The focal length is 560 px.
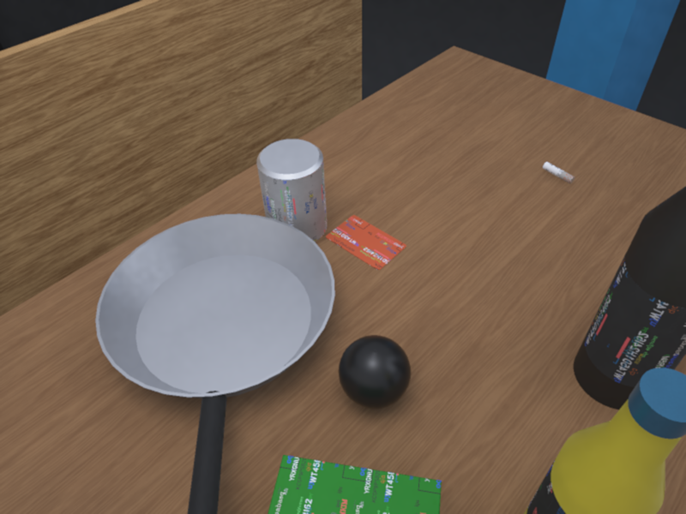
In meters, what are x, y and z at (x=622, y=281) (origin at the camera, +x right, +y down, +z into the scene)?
(0.223, 0.019, 0.446)

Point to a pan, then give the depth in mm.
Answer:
[214, 319], 598 mm

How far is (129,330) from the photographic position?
0.582 m

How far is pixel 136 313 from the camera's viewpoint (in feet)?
1.975

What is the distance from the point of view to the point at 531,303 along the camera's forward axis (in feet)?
1.994

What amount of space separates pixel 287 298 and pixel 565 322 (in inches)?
11.72

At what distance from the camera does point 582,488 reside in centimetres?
32.5

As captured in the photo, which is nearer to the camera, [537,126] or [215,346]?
[215,346]

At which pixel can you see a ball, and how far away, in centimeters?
(375, 372), 48.2 centimeters

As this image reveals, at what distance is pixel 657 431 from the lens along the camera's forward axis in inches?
10.76

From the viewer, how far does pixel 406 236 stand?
68.6cm

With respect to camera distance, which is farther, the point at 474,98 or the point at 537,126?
the point at 474,98

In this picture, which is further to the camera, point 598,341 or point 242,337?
point 242,337

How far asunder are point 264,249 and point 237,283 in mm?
53

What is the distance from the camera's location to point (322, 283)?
0.593m

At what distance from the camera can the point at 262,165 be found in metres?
0.610

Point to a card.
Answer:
(366, 242)

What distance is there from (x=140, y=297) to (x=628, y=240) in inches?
22.54

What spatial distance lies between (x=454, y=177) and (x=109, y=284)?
0.455 m

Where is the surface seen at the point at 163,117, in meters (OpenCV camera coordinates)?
(-0.298, -0.231, 0.927)

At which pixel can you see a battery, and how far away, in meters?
[558, 172], 0.751 meters
